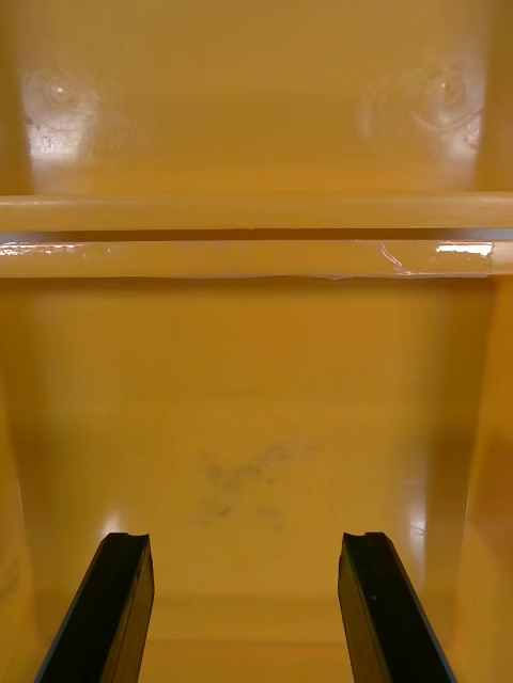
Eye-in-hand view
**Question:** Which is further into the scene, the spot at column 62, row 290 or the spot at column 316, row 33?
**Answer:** spot at column 62, row 290

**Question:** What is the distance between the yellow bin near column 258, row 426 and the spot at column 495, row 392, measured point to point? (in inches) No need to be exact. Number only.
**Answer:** 6

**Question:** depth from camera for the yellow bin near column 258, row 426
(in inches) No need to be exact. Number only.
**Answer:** 11

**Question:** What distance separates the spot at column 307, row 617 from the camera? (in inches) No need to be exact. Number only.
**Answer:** 12

